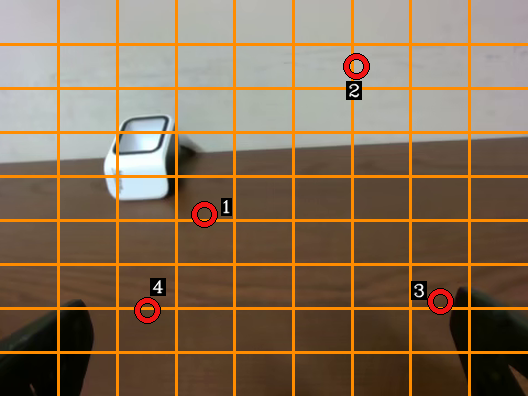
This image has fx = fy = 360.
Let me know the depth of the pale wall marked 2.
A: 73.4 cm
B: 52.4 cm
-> B: 52.4 cm
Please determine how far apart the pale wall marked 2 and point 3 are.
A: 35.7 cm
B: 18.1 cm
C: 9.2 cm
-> A: 35.7 cm
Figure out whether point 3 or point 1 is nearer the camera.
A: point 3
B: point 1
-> A: point 3
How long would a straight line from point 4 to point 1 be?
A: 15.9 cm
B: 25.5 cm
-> A: 15.9 cm
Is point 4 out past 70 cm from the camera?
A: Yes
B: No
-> B: No
